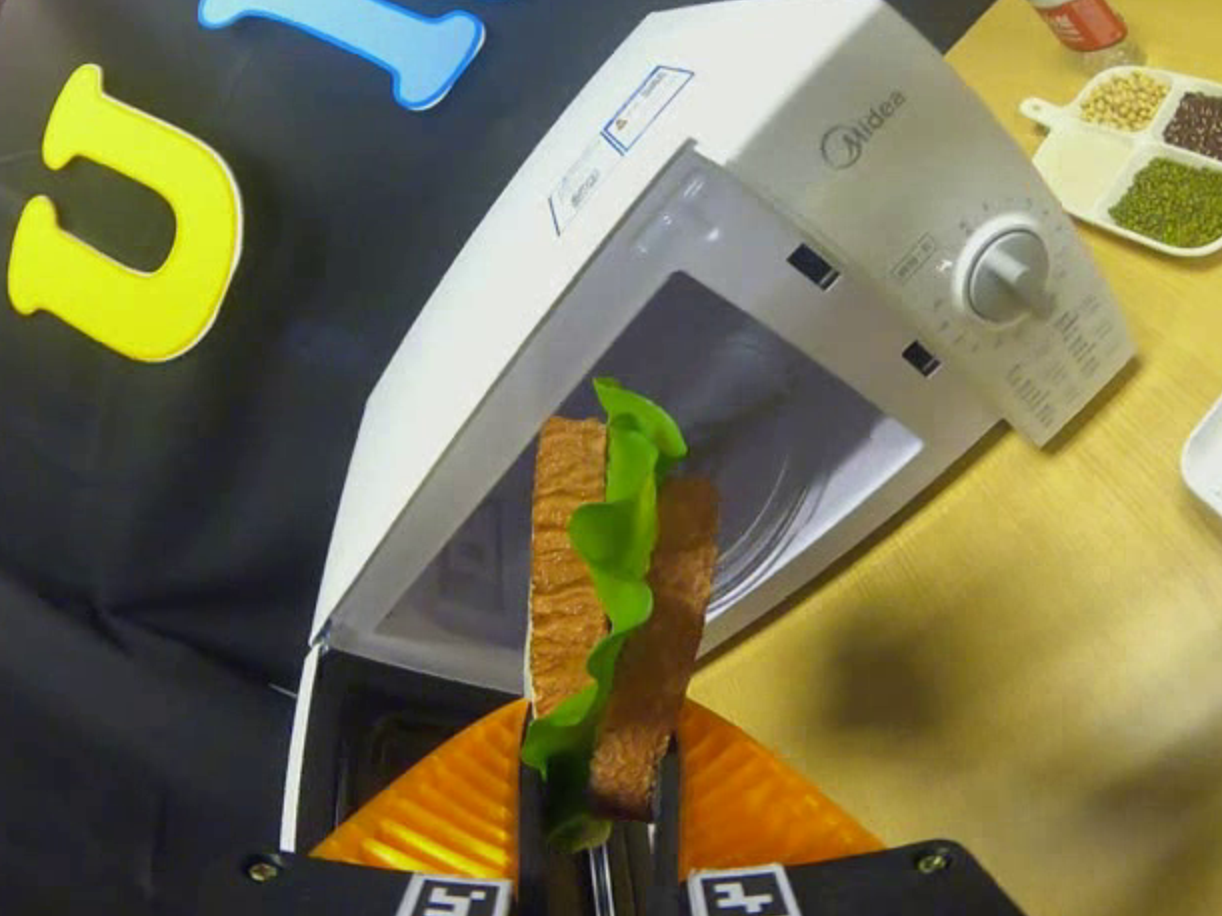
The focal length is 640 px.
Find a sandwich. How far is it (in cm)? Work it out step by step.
Location: (587, 635)
Edges: (531, 612), (703, 620)
Size in the image = sqrt((703 - 531)**2 + (620 - 612)**2) = 172 px
Actual size ~ 3.5 cm
Depth = focal length * actual size / size in the image = 640 * 3.5 / 172 = 13.0 cm
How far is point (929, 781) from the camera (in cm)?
24.7
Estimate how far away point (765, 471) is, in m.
0.371
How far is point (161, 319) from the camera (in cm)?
54.5
